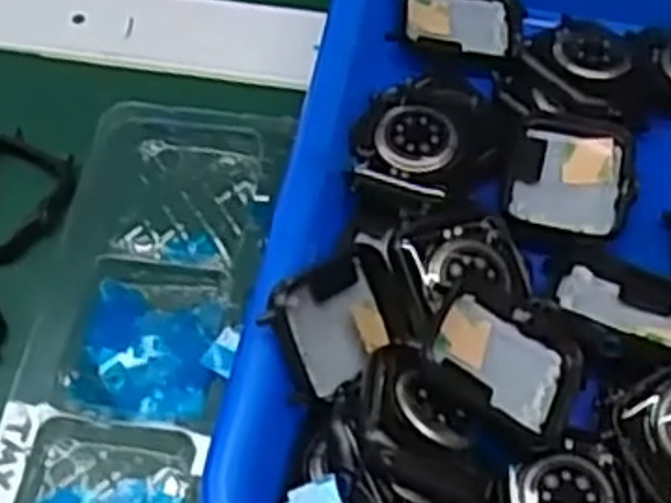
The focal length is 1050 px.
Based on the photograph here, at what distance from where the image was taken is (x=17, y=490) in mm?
280

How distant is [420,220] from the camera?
29.8cm

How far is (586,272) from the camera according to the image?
31.0 centimetres

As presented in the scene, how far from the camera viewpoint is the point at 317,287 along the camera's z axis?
0.935ft

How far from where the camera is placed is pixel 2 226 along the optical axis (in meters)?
0.335

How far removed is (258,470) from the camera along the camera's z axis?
26.1 cm

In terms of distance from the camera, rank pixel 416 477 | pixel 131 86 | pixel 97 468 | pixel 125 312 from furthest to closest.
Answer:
pixel 131 86 > pixel 125 312 > pixel 97 468 > pixel 416 477

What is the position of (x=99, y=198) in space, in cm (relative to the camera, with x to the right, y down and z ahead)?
(-7.6, -1.7, 33.7)

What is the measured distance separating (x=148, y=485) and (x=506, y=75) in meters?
0.176

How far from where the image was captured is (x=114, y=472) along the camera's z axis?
293mm

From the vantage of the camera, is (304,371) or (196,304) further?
(196,304)

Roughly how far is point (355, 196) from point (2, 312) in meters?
0.113

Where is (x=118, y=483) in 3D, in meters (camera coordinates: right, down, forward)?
(-0.060, 0.064, 0.290)

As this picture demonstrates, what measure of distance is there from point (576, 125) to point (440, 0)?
2.90 inches

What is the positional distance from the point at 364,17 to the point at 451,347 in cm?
12.1

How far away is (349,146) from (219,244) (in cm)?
5.3

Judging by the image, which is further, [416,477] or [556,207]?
[556,207]

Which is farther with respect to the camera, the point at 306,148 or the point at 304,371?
the point at 306,148

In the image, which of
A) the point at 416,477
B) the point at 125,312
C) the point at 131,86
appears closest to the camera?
the point at 416,477

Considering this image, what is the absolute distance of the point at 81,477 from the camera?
294mm

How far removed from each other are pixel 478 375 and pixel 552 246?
0.055 metres

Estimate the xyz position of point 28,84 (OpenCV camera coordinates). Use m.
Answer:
(-0.112, -0.061, 0.380)

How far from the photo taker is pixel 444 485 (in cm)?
25.6
